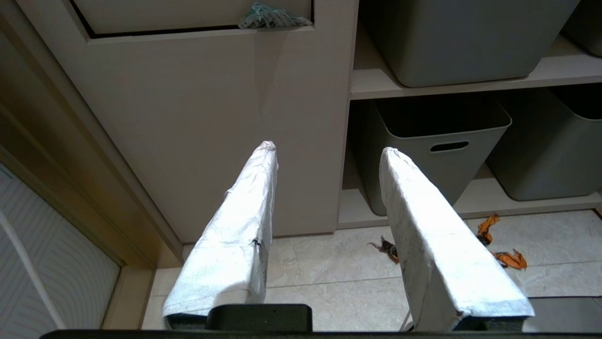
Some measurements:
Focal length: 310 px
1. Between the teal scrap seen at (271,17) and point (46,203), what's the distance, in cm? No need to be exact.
It comes to 46 centimetres.
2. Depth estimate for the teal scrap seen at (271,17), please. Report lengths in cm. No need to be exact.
39 centimetres.
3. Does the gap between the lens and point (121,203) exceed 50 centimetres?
Yes
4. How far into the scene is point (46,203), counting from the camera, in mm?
497 millimetres from the camera.
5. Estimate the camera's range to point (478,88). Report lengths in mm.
About 517 millimetres.
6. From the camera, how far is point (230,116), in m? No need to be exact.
Point (230,116) sits about 0.51 metres away.
